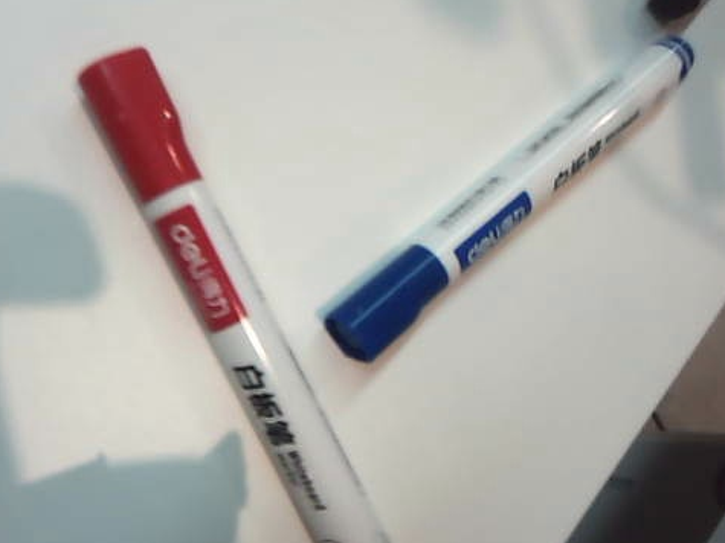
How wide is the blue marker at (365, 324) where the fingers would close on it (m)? 0.016 m
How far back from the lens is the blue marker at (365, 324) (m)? 0.167 m
